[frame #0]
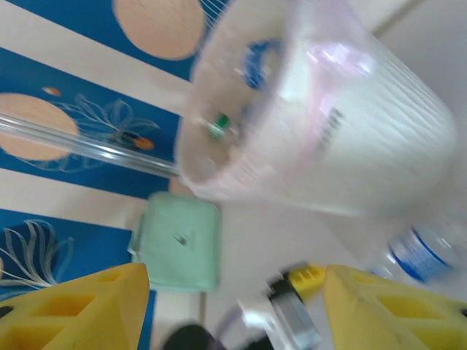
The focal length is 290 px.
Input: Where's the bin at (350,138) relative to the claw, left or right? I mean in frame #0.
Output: Right.
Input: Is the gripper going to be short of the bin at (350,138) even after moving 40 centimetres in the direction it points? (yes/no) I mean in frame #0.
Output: No.
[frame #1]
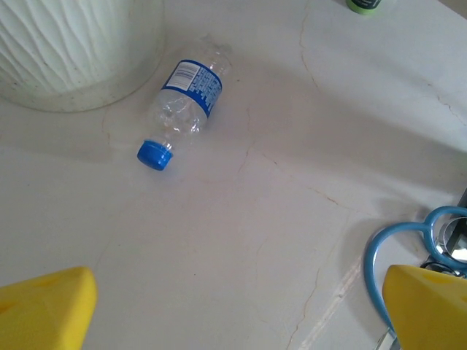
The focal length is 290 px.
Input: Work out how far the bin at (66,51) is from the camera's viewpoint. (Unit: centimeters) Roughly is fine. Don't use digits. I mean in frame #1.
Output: Twenty-four centimetres.
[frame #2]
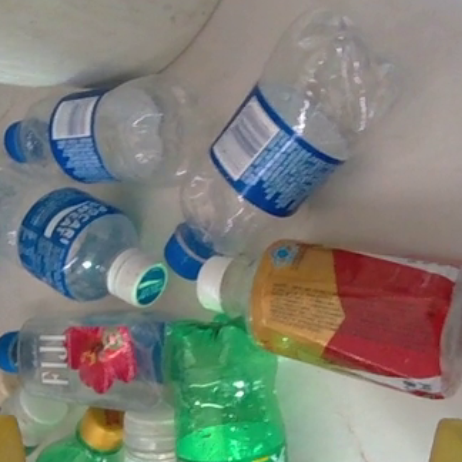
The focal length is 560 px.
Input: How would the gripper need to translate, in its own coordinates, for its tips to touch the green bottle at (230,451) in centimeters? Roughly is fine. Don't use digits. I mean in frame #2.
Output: Right zero centimetres; down fifteen centimetres; forward thirteen centimetres.
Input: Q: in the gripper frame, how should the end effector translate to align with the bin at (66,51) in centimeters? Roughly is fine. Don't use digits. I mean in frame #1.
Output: Left fourteen centimetres; up six centimetres.
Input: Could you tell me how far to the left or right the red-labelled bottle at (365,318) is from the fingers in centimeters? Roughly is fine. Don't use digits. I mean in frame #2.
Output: Right six centimetres.
